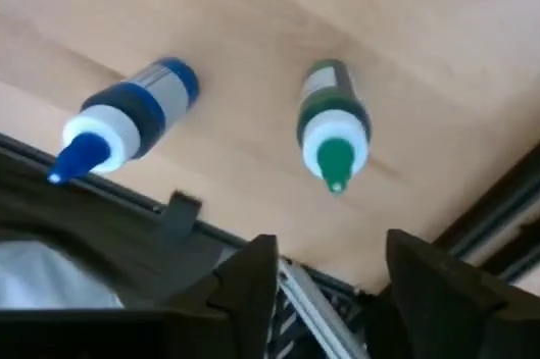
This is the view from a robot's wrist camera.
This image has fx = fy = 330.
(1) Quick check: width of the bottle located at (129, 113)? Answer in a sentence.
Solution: The bottle located at (129, 113) has a width of 0.037 meters.
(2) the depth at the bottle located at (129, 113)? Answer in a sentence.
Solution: In this image, the depth of the bottle located at (129, 113) is roughly 0.158 meters.
